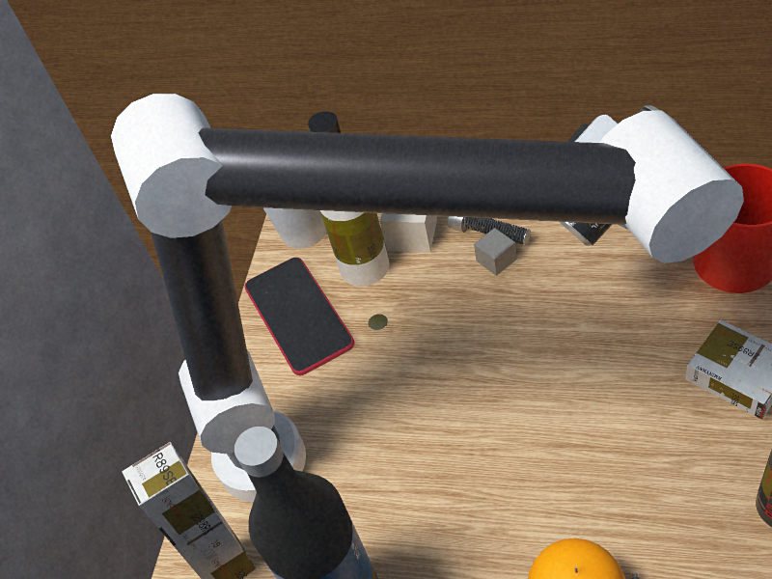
Seen from the camera, which is farther off, the spot at 533,127 or the block @ 495,251? -> The spot at 533,127
Seen from the camera, which is farther off, the bottle @ 298,516 or the mug @ 742,243? -> The mug
Seen from the camera, which is farther off, the spot at 357,238 or the spot at 185,424? -> The spot at 185,424
Seen from the camera, which is farther off, the phone @ 299,316 or the spot at 695,149? -> The phone @ 299,316
